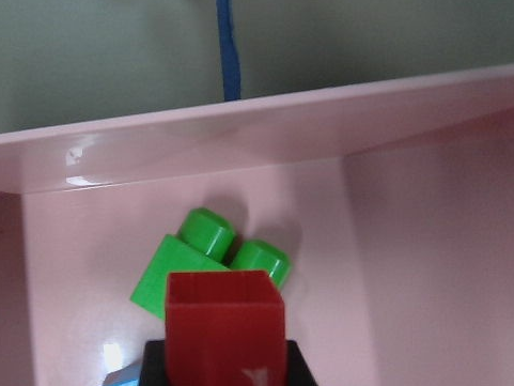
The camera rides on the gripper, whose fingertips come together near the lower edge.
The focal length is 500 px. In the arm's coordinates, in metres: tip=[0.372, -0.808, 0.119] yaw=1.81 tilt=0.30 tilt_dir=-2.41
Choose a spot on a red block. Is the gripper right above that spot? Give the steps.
Red block: at (226, 336)
Where the gripper would land: (220, 370)
Gap right in the image: about 0.005 m
Gap up in the image: about 0.014 m
Image right, in the arm's axes = (cos(yaw), sin(yaw)) = (cos(1.81), sin(1.81)) = (-0.237, 0.972)
Image up, in the arm's axes = (-sin(yaw), cos(yaw)) = (-0.972, -0.237)
Move = gap right * image right + gap up * image up = 0.005 * (-0.237, 0.972) + 0.014 * (-0.972, -0.237) = (-0.015, 0.002) m
Target = tip + move = (0.372, -0.808) + (-0.015, 0.002) = (0.357, -0.806) m
Length of the move = sqrt((-0.015)^2 + 0.002^2) = 0.015 m
Lined up (within 0.02 m)? 0.015 < 0.02, so yes
